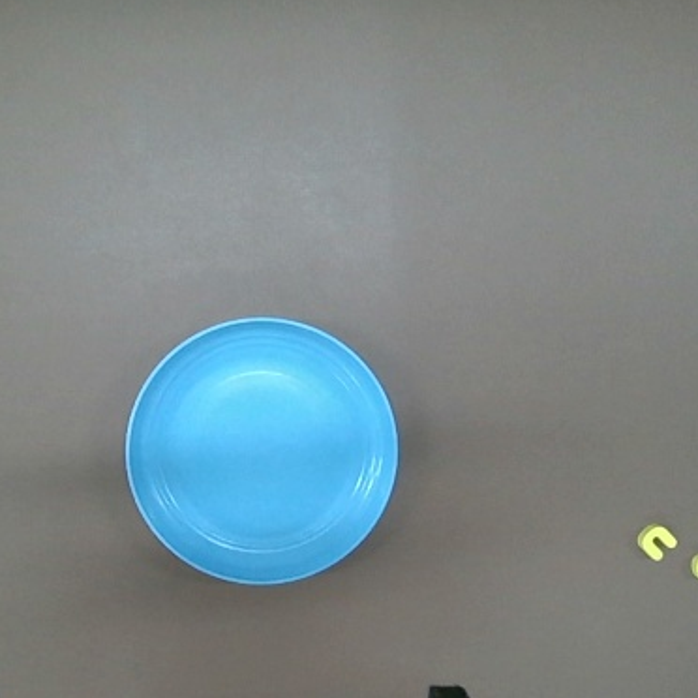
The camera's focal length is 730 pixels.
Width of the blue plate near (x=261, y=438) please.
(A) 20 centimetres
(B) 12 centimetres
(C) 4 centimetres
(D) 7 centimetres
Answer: A
